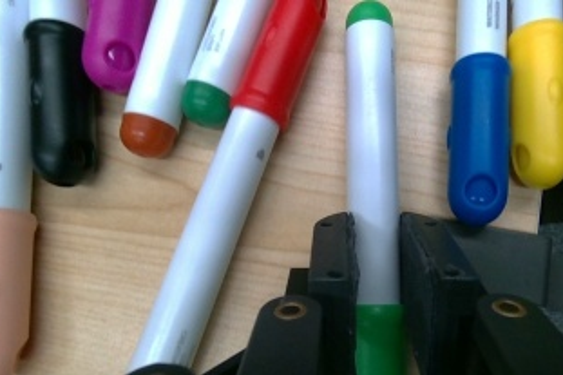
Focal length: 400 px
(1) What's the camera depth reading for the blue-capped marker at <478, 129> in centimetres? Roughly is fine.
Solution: 11
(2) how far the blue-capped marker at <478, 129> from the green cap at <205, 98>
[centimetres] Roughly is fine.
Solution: 7
